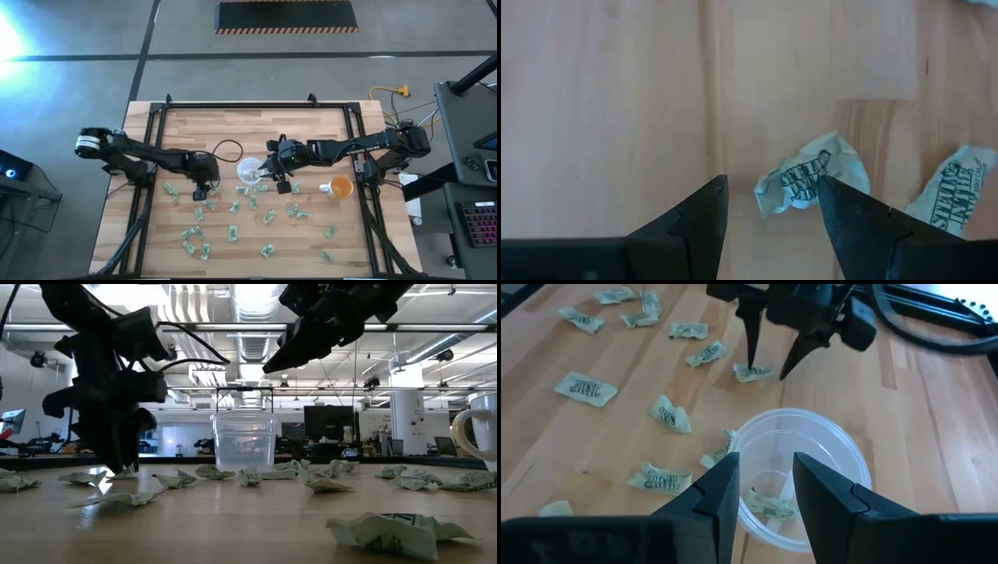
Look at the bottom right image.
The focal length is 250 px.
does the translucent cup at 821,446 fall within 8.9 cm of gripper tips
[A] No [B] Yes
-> A
